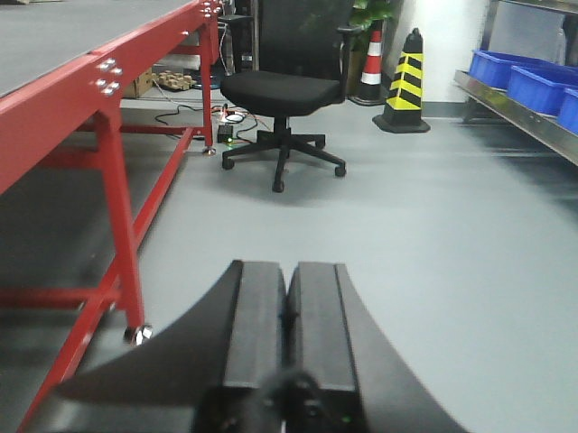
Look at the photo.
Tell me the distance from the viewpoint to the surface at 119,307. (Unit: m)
1.198 meters
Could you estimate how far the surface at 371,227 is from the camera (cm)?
182.2 centimeters
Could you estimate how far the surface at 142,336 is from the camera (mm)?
1251 millimeters
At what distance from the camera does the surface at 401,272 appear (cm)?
156.4 centimeters
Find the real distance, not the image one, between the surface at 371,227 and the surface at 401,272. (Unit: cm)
29.8 centimeters
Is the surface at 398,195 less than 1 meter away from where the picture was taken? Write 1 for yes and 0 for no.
0
